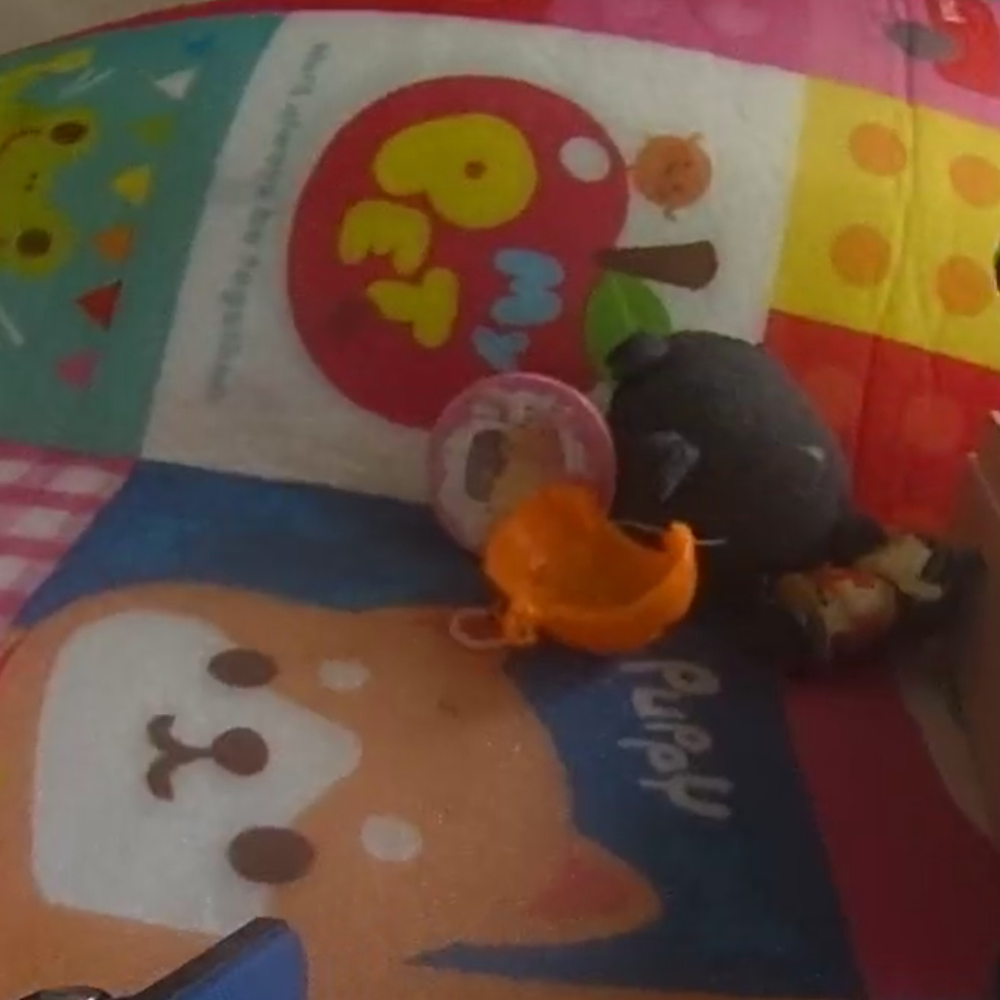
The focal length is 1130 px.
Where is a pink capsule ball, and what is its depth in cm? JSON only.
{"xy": [519, 451], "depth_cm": 31.3}
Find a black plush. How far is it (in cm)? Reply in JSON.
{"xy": [734, 456], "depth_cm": 30.0}
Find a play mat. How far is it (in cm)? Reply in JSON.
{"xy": [373, 749], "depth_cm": 24.2}
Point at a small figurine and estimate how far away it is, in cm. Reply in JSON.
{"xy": [862, 599], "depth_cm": 29.6}
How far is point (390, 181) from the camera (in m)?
0.35
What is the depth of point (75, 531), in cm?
29.2
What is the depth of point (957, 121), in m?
0.39
